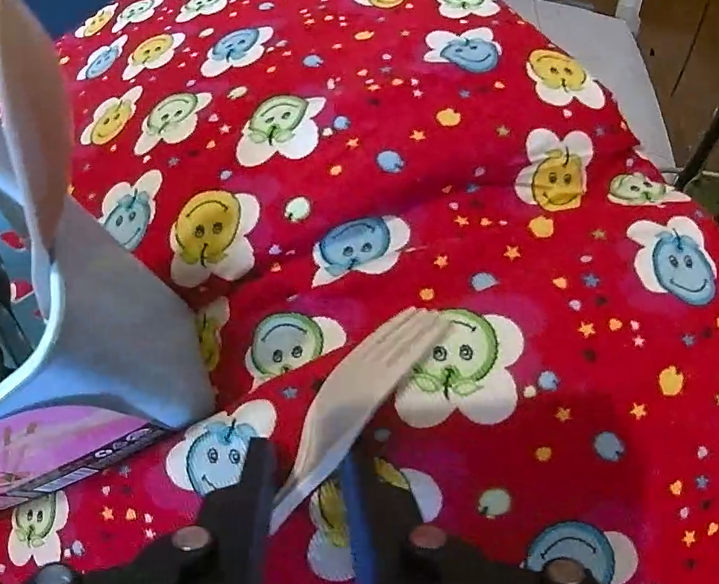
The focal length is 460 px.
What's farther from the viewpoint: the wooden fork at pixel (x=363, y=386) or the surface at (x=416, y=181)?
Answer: the surface at (x=416, y=181)
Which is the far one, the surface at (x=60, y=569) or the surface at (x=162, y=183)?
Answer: the surface at (x=162, y=183)
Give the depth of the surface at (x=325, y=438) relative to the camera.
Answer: roughly 12 centimeters
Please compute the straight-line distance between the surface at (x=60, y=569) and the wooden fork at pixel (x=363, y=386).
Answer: roughly 9 centimeters
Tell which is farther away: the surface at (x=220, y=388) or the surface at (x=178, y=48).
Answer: the surface at (x=178, y=48)
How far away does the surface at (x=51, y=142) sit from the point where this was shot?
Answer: roughly 6 centimeters
